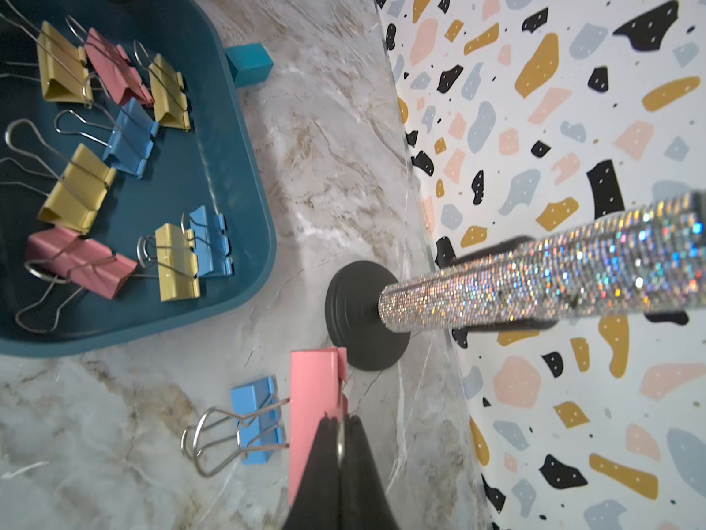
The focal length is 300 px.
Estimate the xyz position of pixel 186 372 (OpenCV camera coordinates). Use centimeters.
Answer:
(-12.4, 7.4, 21.7)

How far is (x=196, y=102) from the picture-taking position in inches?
10.48

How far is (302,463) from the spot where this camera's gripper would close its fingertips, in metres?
0.024

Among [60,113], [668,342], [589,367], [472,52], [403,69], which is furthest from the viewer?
[403,69]

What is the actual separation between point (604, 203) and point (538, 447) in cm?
26.6

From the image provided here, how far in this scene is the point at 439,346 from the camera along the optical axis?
397mm

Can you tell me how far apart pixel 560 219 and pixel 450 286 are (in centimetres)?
24.5

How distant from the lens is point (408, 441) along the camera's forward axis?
1.061 ft

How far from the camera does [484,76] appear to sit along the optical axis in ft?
1.363

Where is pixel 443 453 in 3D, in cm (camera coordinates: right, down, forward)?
(10.3, 20.3, 35.0)

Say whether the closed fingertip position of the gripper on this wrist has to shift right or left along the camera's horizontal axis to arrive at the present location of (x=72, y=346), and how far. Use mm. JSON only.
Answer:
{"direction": "left", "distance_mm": 130}

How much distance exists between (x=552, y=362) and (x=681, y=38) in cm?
31.0

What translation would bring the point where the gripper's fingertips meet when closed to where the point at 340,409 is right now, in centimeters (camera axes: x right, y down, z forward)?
(-0.2, -0.1, 1.3)

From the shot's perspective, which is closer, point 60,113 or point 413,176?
point 60,113

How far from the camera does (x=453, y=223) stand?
0.452 metres

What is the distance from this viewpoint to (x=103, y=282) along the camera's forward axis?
18.5 cm

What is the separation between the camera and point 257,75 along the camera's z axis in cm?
31.5

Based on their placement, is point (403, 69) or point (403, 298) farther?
point (403, 69)

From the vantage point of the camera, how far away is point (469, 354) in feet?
1.405

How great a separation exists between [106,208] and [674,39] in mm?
500

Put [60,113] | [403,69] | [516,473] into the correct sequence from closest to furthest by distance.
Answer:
[60,113] → [516,473] → [403,69]

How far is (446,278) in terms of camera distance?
19.1 centimetres

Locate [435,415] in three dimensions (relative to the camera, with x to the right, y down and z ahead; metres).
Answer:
(0.097, 0.167, 0.359)

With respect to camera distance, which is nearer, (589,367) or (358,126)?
(589,367)

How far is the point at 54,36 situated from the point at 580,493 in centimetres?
60.7

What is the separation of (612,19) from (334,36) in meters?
0.331

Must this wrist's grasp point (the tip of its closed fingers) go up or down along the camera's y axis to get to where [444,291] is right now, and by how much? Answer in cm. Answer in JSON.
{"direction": "up", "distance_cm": 3.4}
